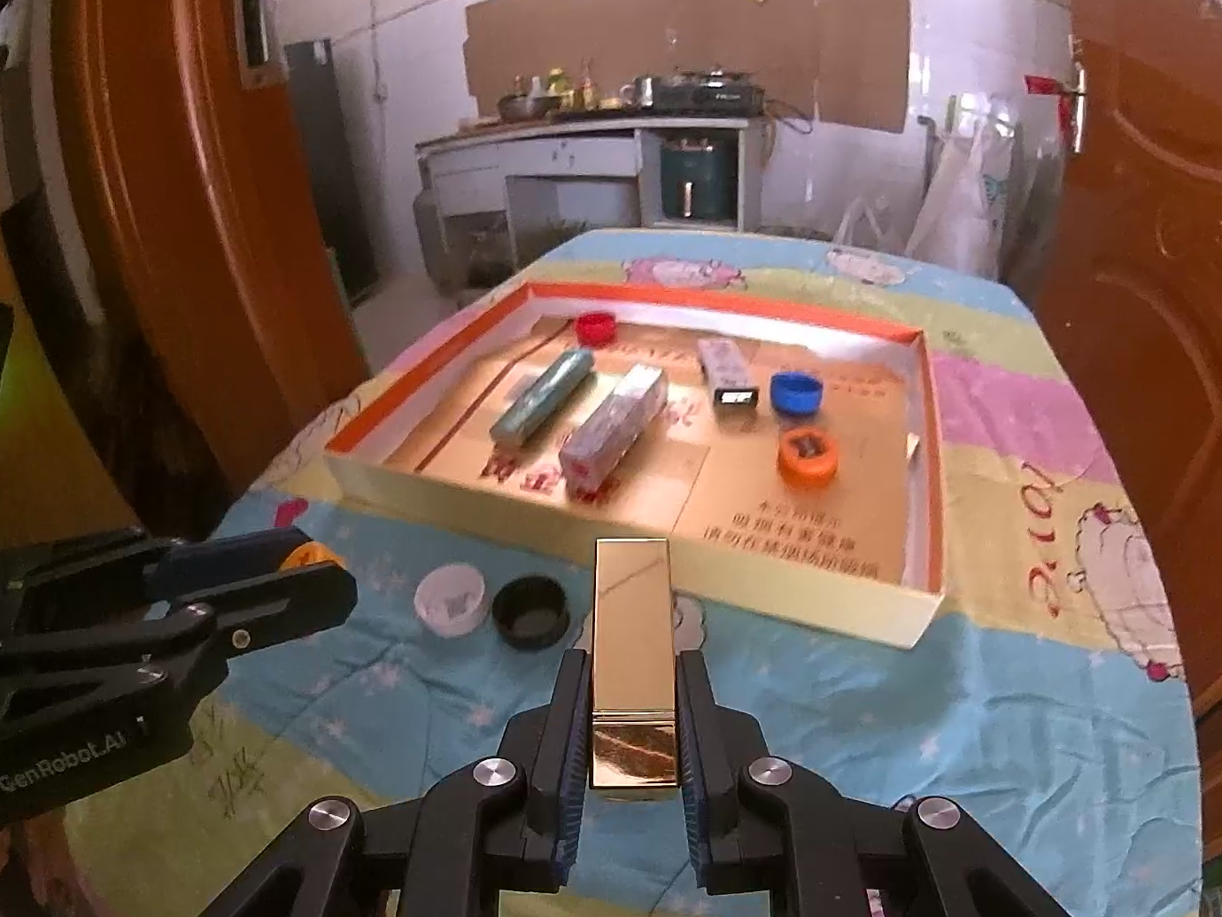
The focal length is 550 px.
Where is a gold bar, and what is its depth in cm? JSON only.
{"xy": [635, 663], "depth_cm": 11.3}
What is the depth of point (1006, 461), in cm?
26.7
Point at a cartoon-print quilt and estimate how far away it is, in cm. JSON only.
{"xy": [1038, 703], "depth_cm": 16.5}
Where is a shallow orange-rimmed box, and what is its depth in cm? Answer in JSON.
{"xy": [846, 603], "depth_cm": 18.6}
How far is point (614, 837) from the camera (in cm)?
15.2
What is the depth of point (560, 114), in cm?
138.2
